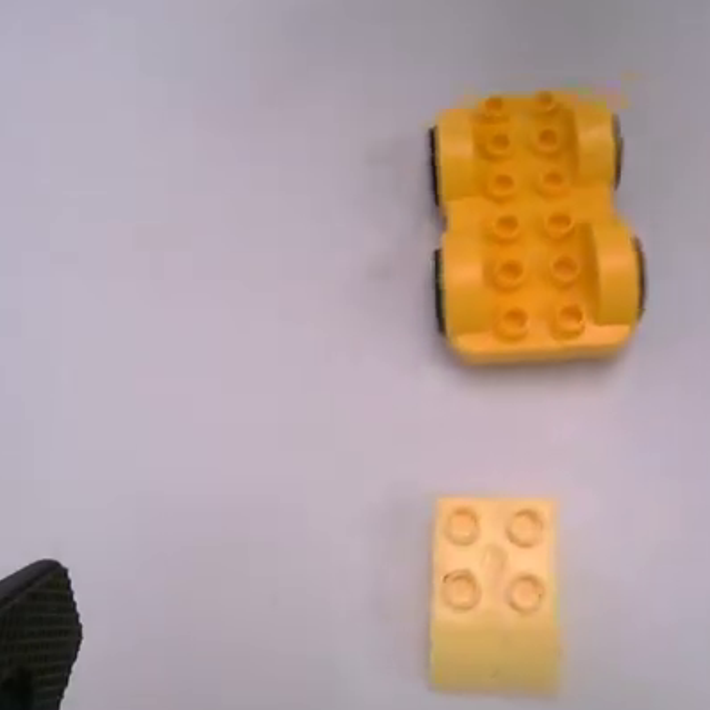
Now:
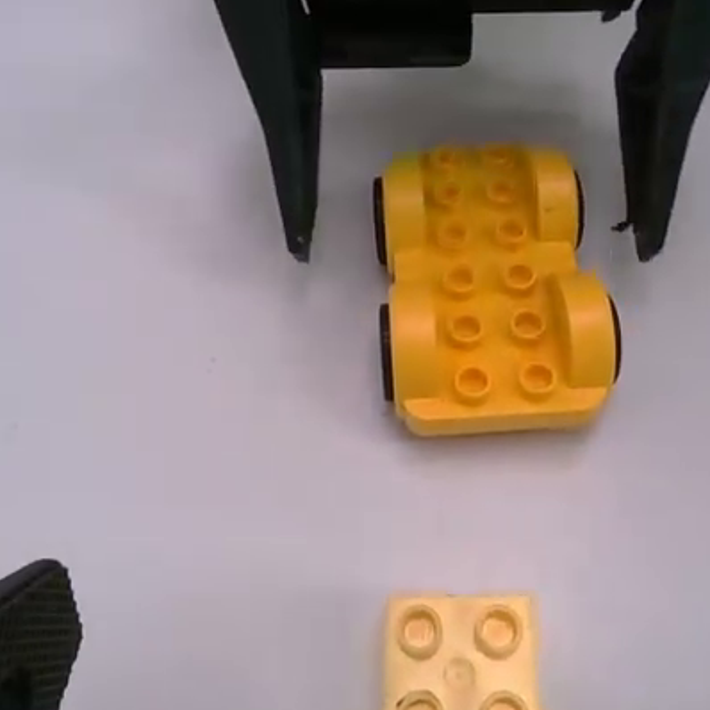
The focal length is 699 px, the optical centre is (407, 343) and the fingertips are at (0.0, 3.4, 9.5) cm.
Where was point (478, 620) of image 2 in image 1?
[509, 518]
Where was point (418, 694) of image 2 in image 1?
[460, 572]
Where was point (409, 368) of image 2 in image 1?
[459, 309]
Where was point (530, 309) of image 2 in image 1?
[567, 254]
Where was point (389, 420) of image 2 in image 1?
[440, 348]
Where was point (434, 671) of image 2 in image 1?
[473, 555]
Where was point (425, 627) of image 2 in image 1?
[467, 521]
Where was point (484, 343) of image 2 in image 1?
[525, 285]
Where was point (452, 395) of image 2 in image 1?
[496, 332]
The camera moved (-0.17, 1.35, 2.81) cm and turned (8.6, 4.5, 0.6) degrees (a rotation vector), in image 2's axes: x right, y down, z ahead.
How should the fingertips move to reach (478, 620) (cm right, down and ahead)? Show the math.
Same point in image 1: (509, 518)
Lens distortion: small
With the camera's turn undone = (509, 518) rotated by (-8.6, -4.5, -0.6) degrees = (460, 632)
Disparity in x = 460 − 478 = -18 px
Pixels from centre = 460 − 407 = 53 px
Depth = (focal length × move right − pixels from centre × move ahead) ÷ disparity = (699 × (-0.17) − 53 × 2.81) ÷ (-18) = (-118.83 − 148.93) ÷ (-18) = -267.76 ÷ (-18) = 14.9 cm
Right of the camera = (x − centre x) × depth ÷ focal length = (478 − 407) × 14.9 ÷ 699 = 1.5 cm
Down from the camera = (y − centre y) × depth ÷ focal length = (620 − 343) × 14.9 ÷ 699 = 5.9 cm
From the fingertips = (right, down, depth) − fingertips = (1.5, 5.9, 14.9) − (0.0, 3.4, 9.5) = (1.5, 2.5, 5.4) cm
Would closing now pinch that exact spot? no
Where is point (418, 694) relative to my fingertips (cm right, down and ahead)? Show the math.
Same point in image 1: (460, 572)
Lens distortion: small
With the camera's turn undone = (460, 572) rotated by (-8.6, -4.5, -0.6) degrees = (410, 694)
Disparity in x = 410 − 418 = -8 px, too small to triangulate
Estimated depth ≈ 13.4 cm
Right of the camera = (x − centre x) × depth ÷ focal length = (418 − 407) × 13.4 ÷ 699 = 0.2 cm
Down from the camera = (y − centre y) × depth ÷ focal length = (694 − 343) × 13.4 ÷ 699 = 6.7 cm
From the fingertips = (right, down, depth) − fingertips = (0.2, 6.7, 13.4) − (0.0, 3.4, 9.5) = (0.2, 3.3, 3.9) cm
Would closing now pinch that exact spot? no
